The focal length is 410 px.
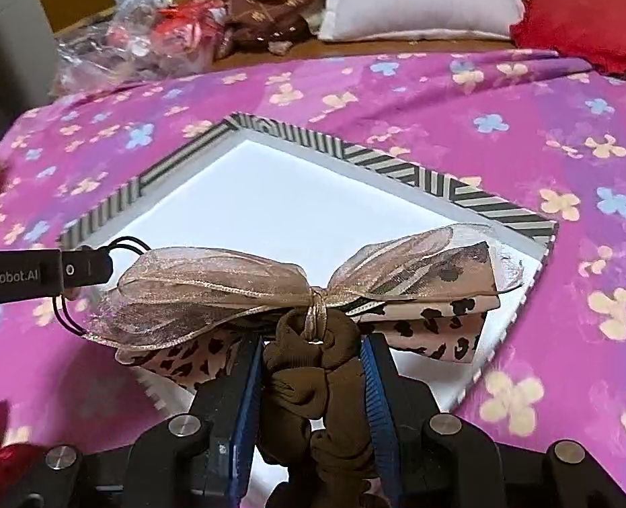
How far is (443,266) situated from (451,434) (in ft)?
0.202

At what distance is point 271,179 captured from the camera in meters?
0.369

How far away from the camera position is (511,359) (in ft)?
0.693

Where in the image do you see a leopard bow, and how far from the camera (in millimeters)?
(302, 294), 126 millimeters

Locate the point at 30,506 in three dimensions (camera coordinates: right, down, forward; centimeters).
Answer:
(-4.9, 4.5, 5.0)

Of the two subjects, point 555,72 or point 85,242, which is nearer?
point 85,242

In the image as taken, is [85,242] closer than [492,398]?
No

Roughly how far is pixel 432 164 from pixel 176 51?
0.653 metres

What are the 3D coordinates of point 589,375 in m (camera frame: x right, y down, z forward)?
(0.156, 0.070, 0.190)

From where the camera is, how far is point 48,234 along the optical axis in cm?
40.1

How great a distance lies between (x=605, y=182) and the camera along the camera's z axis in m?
0.291

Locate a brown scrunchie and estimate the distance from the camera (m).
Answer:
[329, 436], 0.105 m

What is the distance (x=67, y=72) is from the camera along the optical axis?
719 millimetres

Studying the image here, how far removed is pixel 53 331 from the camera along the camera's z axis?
29.4cm

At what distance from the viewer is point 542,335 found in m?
0.215

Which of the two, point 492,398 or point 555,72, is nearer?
point 492,398

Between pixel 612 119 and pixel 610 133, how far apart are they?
3.5cm

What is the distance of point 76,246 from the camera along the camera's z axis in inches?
13.26

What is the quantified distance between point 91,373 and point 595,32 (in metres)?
0.737
